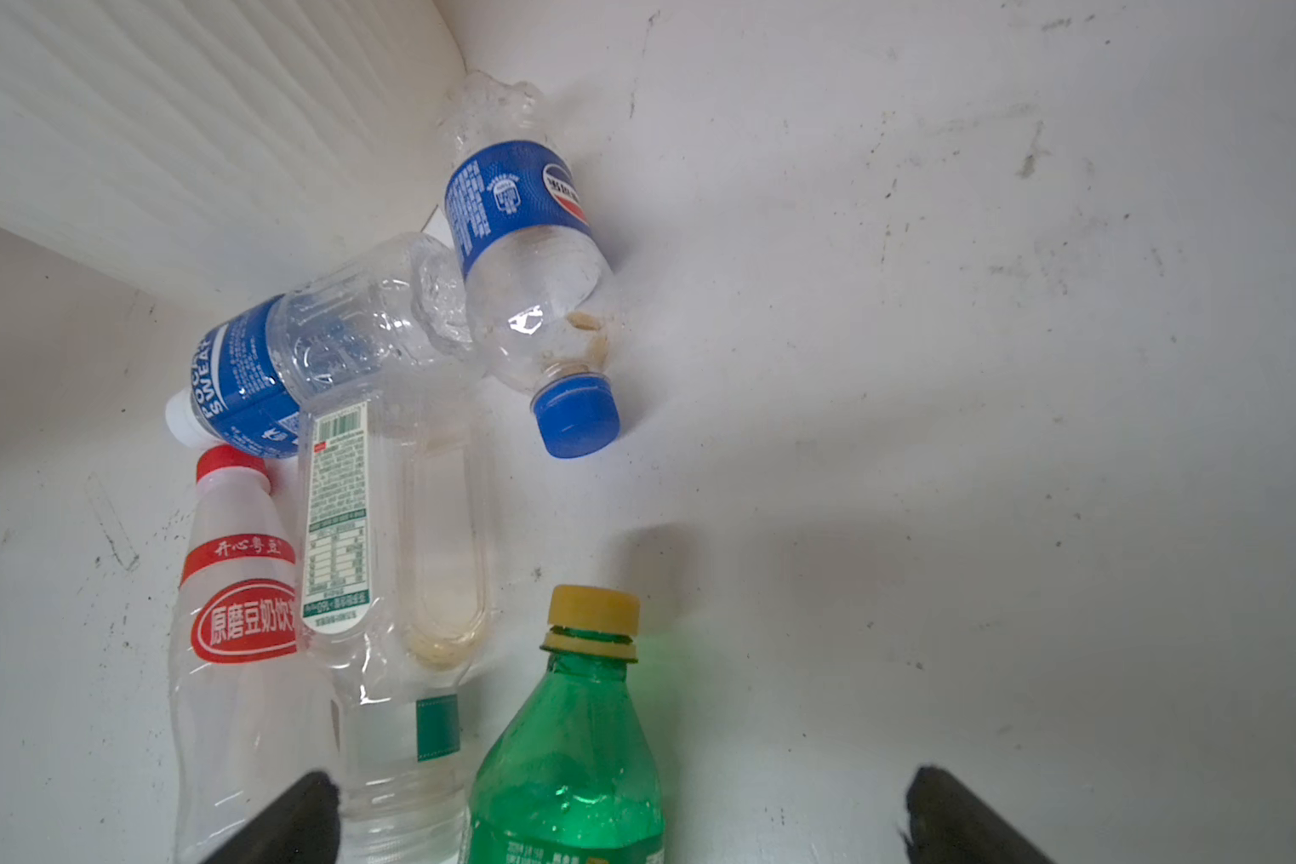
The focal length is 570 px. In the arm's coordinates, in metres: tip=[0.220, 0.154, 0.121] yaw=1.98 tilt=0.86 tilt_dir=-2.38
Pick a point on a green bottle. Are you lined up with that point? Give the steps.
Green bottle: pixel (562, 848)
Where the gripper would land if lowered vertically: (744, 749)
Gap right in the picture ~ -0.038 m
Gap up in the picture ~ -0.020 m
Picture right, in the arm's axes = (cos(yaw), sin(yaw)) = (cos(1.98), sin(1.98)) = (-0.398, 0.917)
Picture up, in the arm's axes = (-sin(yaw), cos(yaw)) = (-0.917, -0.398)
Move = gap right * picture right + gap up * picture up = -0.038 * (-0.398, 0.917) + (-0.020) * (-0.917, -0.398) = (0.033, -0.027) m
New position = tip + move = (0.220, 0.154) + (0.033, -0.027) = (0.253, 0.127) m
Distance to move = sqrt(0.033**2 + (-0.027)**2) = 0.043 m
Lined up (within 0.02 m)? 0.043 >= 0.02, so no
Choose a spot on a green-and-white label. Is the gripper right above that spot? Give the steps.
Green-and-white label: pixel (335, 600)
Where the gripper would land if lowered vertically: (744, 749)
Gap right in the picture ~ -0.132 m
Gap up in the picture ~ 0.044 m
Picture right, in the arm's axes = (cos(yaw), sin(yaw)) = (cos(1.98), sin(1.98)) = (-0.398, 0.917)
Picture up, in the arm's axes = (-sin(yaw), cos(yaw)) = (-0.917, -0.398)
Move = gap right * picture right + gap up * picture up = -0.132 * (-0.398, 0.917) + 0.044 * (-0.917, -0.398) = (0.012, -0.139) m
New position = tip + move = (0.220, 0.154) + (0.012, -0.139) = (0.232, 0.015) m
Distance to move = sqrt(0.012**2 + (-0.139)**2) = 0.140 m
Lined up (within 0.02 m)? 0.140 >= 0.02, so no
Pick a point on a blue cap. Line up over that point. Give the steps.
Blue cap: pixel (573, 409)
Where the gripper would land if lowered vertically: (744, 749)
Gap right in the picture ~ -0.049 m
Gap up in the picture ~ 0.108 m
Picture right, in the arm's axes = (cos(yaw), sin(yaw)) = (cos(1.98), sin(1.98)) = (-0.398, 0.917)
Picture up, in the arm's axes = (-sin(yaw), cos(yaw)) = (-0.917, -0.398)
Move = gap right * picture right + gap up * picture up = -0.049 * (-0.398, 0.917) + 0.108 * (-0.917, -0.398) = (-0.080, -0.088) m
New position = tip + move = (0.220, 0.154) + (-0.080, -0.088) = (0.140, 0.066) m
Distance to move = sqrt((-0.080)**2 + (-0.088)**2) = 0.119 m
Lined up before moving (within 0.02 m)? 0.119 >= 0.02, so no
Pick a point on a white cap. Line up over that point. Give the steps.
White cap: pixel (182, 419)
Where the gripper would land if lowered vertically: (744, 749)
Gap right in the picture ~ -0.260 m
Gap up in the picture ~ 0.134 m
Picture right, in the arm's axes = (cos(yaw), sin(yaw)) = (cos(1.98), sin(1.98)) = (-0.398, 0.917)
Picture up, in the arm's axes = (-sin(yaw), cos(yaw)) = (-0.917, -0.398)
Move = gap right * picture right + gap up * picture up = -0.260 * (-0.398, 0.917) + 0.134 * (-0.917, -0.398) = (-0.019, -0.292) m
New position = tip + move = (0.220, 0.154) + (-0.019, -0.292) = (0.201, -0.138) m
Distance to move = sqrt((-0.019)**2 + (-0.292)**2) = 0.293 m
Lined up before moving (within 0.02 m)? 0.293 >= 0.02, so no
